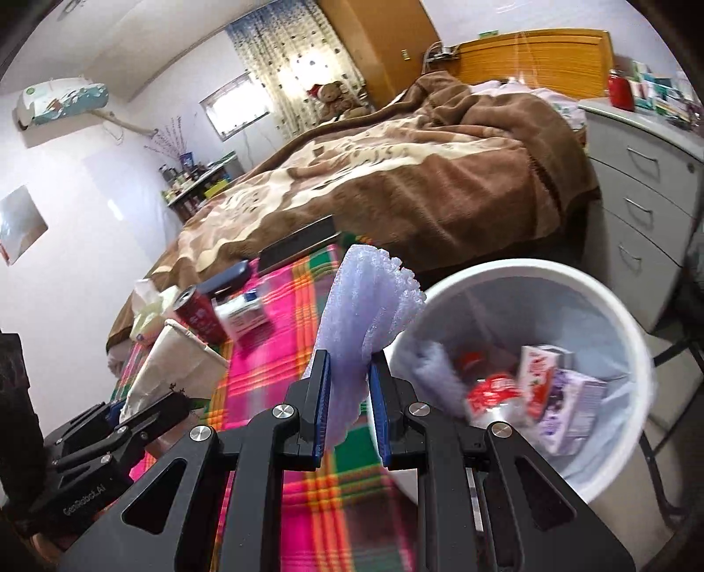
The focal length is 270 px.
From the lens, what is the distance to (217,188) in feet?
6.904

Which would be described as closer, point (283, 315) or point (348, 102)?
point (283, 315)

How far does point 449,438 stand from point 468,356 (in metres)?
0.247

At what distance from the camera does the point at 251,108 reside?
205.0 cm

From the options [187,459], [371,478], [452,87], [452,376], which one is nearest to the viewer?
[187,459]

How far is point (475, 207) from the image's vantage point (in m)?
0.544

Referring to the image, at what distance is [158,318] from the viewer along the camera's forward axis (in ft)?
1.442

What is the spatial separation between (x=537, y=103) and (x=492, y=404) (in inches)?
29.18

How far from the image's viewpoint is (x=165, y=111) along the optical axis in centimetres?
179.9

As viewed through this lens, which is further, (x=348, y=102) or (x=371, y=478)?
(x=348, y=102)

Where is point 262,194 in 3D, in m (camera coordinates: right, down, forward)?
(-0.361, -0.429, 1.084)

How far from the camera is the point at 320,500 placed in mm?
160

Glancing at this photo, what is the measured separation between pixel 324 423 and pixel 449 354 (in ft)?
0.782

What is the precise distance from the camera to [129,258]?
58.16 inches

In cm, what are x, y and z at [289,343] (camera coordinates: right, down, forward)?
(-6.2, 5.6, 29.7)

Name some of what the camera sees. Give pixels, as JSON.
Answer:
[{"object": "white trash bin", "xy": [616, 317]}, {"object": "pale purple foam net sleeve", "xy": [365, 308]}]

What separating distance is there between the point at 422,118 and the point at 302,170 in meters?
0.607

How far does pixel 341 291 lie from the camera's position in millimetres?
109
